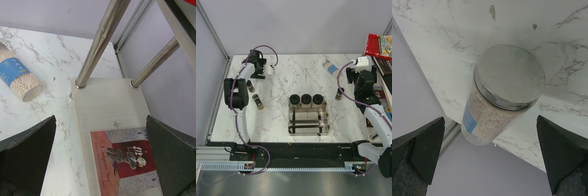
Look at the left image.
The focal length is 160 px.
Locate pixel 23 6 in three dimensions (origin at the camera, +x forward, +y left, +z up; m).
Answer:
(0.445, 0.207, 0.253)

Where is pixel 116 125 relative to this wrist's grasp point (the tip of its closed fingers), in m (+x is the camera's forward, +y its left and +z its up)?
(0.218, -0.041, -0.043)

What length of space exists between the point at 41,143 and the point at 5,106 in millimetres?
307

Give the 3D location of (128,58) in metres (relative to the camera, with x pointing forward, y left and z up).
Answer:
(0.591, -0.113, 0.146)

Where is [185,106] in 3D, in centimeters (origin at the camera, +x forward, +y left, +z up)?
(37.9, -21.4, -2.1)

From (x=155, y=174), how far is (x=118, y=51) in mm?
456

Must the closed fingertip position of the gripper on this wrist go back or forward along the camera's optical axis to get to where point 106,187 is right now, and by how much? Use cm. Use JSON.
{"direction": "forward", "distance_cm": 14.0}

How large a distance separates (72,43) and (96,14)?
120 mm

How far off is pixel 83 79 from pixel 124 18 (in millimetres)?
328

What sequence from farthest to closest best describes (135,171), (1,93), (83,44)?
1. (83,44)
2. (1,93)
3. (135,171)

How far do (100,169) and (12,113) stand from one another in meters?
0.234

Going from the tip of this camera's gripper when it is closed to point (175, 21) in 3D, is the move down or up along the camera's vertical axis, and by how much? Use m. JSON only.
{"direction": "up", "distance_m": 0.069}

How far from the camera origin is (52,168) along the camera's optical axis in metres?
0.343

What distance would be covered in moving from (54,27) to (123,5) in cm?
37.1

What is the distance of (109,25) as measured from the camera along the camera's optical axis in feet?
0.791

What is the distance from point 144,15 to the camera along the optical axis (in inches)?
20.03

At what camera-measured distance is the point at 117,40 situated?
24.35 inches

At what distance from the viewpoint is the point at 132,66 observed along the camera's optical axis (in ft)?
1.856

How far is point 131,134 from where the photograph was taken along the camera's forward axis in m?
0.367

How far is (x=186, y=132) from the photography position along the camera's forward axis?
14.80 inches

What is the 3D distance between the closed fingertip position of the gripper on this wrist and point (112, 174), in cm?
20.3

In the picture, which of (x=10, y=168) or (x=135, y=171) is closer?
(x=10, y=168)

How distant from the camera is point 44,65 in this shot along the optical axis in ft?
1.501

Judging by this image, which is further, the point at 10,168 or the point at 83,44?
the point at 83,44

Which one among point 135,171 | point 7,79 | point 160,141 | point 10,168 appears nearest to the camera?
point 10,168

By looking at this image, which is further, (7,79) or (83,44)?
(83,44)

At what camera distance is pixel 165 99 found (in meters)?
0.438
